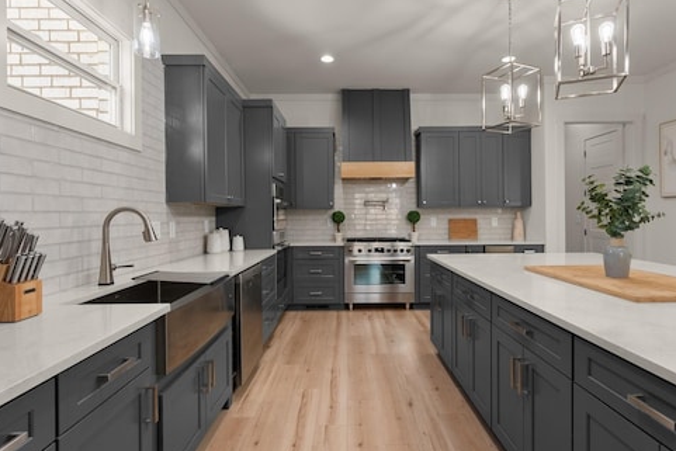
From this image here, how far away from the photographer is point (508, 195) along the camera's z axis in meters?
5.36

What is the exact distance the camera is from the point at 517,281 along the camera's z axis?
206 centimetres

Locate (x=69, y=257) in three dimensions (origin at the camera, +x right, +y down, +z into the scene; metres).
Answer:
(-1.30, 0.15, 1.99)

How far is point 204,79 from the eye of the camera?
120 inches

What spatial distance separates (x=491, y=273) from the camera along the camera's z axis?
2361mm

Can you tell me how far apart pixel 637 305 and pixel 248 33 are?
12.1 feet

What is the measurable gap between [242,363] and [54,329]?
1644 millimetres

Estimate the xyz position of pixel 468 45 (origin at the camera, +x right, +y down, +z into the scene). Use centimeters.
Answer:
(133, -183, 399)

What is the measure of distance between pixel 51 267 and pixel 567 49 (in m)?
4.94

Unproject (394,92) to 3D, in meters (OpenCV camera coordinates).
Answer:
(0.76, -1.79, 5.29)

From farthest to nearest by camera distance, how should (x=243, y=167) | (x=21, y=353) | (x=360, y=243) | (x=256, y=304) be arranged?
(x=360, y=243) > (x=243, y=167) > (x=256, y=304) > (x=21, y=353)

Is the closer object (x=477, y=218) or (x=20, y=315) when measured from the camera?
(x=20, y=315)

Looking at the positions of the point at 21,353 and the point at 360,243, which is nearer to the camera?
the point at 21,353

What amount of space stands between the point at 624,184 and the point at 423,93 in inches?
157

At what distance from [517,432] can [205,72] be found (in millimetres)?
3032

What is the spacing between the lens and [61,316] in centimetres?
143

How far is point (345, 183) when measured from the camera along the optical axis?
18.7ft

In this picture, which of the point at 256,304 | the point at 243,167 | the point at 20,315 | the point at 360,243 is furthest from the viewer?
the point at 360,243

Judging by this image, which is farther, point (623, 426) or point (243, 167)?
point (243, 167)

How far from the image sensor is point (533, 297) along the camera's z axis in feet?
5.46

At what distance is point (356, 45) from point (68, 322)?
11.7ft

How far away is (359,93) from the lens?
5.30 m

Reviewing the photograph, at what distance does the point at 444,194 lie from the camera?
213 inches
